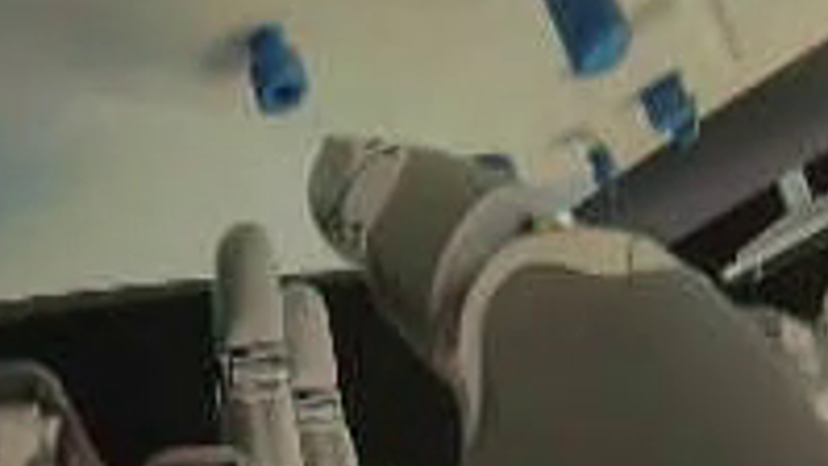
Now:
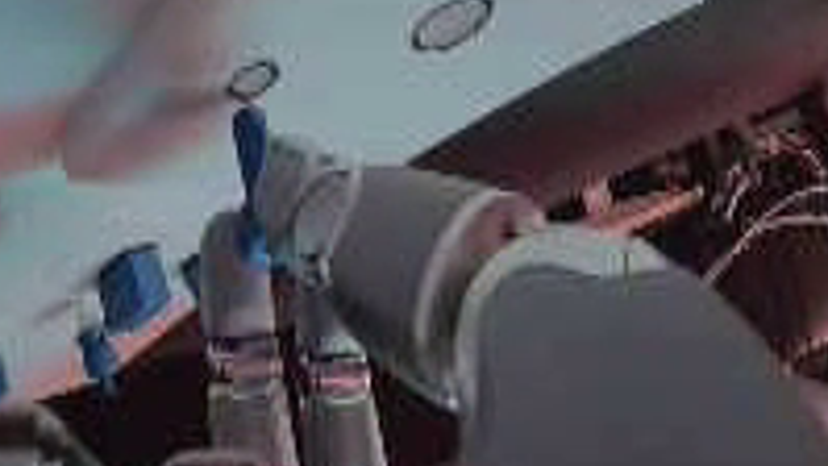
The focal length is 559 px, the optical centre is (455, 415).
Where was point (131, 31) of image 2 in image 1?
out of view
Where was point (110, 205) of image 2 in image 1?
[696, 30]
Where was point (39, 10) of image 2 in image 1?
out of view
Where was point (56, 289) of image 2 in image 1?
[611, 99]
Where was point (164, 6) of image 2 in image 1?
out of view
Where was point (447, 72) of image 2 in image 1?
out of view
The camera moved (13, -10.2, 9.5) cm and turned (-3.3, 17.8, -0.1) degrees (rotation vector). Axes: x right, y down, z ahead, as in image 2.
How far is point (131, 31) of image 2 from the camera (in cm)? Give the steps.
Same point in image 1: out of view, so can't triangulate
Estimated depth: about 8.2 cm
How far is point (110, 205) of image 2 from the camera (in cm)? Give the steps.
Same point in image 1: (696, 30)
Lens distortion: too large to triangulate
Estimated depth: about 12.9 cm
